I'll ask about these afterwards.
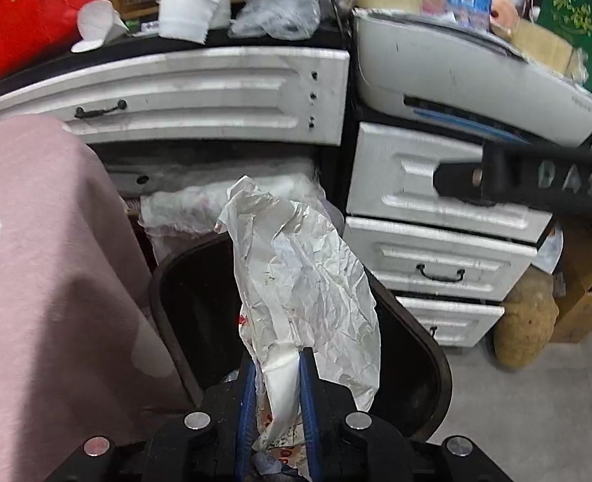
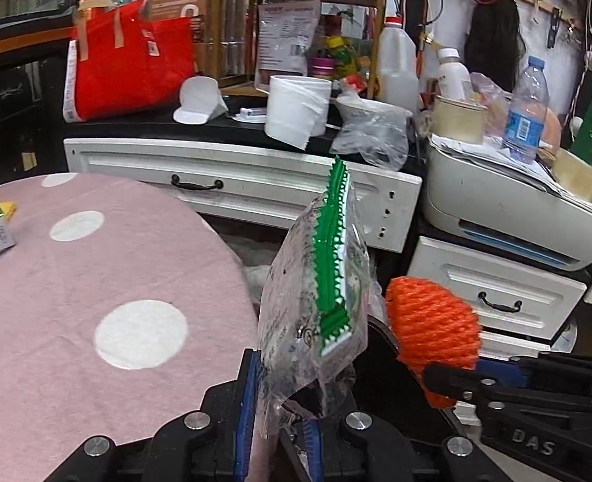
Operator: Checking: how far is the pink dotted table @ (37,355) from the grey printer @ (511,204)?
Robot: About 62.2 cm apart.
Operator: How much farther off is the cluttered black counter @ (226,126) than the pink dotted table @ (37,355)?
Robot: The gap is 37.7 cm.
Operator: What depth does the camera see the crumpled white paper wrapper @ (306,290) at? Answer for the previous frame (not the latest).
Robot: I'd estimate 15.8 cm.
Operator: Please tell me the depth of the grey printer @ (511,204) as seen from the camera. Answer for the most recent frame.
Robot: 45.1 cm, roughly.
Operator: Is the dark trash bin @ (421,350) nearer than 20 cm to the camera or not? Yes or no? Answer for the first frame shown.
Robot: no
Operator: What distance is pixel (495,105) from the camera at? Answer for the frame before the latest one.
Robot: Its depth is about 38.2 cm.
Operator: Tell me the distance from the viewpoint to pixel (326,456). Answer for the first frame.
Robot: I'd estimate 6.4 cm.
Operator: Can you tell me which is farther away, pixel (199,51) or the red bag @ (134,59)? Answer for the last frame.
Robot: Pixel (199,51) lies farther out.
